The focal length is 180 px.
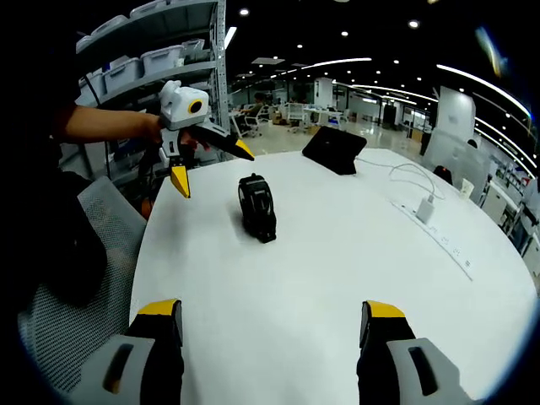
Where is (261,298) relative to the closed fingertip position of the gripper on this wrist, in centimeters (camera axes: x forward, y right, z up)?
(8.6, -1.7, -4.6)

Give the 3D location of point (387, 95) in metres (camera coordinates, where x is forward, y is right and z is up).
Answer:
(4.103, 3.915, 4.021)

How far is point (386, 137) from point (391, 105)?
76.81 inches

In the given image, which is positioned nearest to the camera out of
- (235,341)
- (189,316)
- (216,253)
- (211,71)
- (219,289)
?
(235,341)

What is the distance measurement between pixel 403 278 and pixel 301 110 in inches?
204.88

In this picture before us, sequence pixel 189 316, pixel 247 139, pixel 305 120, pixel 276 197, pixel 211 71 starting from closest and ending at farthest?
pixel 189 316 → pixel 276 197 → pixel 211 71 → pixel 247 139 → pixel 305 120

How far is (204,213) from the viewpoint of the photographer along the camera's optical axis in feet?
1.20

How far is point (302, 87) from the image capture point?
492.6 centimetres

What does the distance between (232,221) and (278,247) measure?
0.370 feet

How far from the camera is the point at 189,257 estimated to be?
26.5 centimetres

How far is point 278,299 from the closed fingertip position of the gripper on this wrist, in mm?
95

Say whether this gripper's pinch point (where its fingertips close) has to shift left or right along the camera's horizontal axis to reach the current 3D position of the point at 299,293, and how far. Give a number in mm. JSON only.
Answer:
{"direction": "right", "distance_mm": 31}

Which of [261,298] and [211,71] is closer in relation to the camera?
[261,298]

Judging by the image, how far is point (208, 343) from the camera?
0.514 ft

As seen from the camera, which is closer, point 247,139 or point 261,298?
point 261,298

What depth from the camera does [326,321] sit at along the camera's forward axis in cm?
18.0

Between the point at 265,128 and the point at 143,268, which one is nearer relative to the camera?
the point at 143,268

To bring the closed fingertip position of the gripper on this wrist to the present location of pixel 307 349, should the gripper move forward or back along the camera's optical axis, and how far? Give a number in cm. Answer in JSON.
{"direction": "forward", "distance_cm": 2.8}

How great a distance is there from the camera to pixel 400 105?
13.012ft

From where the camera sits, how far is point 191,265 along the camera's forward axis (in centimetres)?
25.3

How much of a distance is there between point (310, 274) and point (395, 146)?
4.36m

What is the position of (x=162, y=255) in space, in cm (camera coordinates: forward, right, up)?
(26.7, -19.3, -7.2)

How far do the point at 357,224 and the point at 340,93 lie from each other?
635.9 cm

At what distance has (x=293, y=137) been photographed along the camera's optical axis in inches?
147.46

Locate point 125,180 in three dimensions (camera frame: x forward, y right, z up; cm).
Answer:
(90.1, -100.2, 22.8)

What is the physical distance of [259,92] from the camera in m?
5.01

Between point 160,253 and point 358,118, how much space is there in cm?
615.7
